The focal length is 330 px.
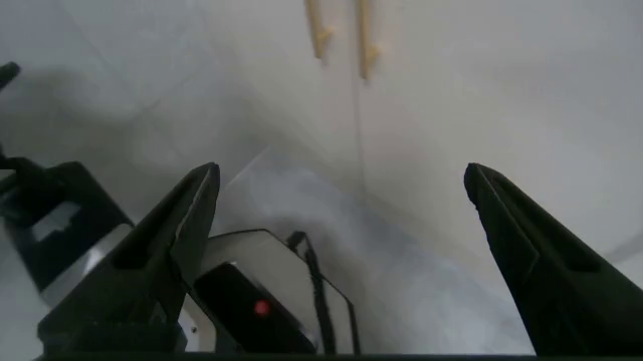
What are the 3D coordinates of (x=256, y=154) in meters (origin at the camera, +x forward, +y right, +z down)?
(1.078, -0.208, -0.083)

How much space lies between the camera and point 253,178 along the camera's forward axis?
1.059m

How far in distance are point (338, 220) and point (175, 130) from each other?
19.64 inches

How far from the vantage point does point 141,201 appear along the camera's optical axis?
91.6cm

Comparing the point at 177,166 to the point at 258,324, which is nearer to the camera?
the point at 258,324

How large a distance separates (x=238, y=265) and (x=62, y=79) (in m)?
0.506

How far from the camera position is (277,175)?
1039 millimetres

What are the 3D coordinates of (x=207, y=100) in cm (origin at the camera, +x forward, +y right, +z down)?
(88.4, -30.4, -21.5)

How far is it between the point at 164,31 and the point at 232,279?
56.2cm

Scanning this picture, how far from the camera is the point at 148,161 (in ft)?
2.830

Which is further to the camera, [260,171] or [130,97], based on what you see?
[260,171]

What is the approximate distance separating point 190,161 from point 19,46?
0.445m

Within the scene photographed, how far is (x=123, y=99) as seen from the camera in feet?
2.392

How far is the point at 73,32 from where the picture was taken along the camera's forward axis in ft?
2.002

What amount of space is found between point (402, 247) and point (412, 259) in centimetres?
3.9

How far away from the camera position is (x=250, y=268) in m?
0.713

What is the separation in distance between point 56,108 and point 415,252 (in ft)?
2.798

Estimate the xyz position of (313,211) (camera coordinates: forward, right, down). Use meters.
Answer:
(0.954, -0.018, 0.090)

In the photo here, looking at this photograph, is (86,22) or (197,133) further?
(197,133)

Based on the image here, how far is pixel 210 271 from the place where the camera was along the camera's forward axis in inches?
28.36

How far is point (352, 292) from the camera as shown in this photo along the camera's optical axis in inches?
32.66
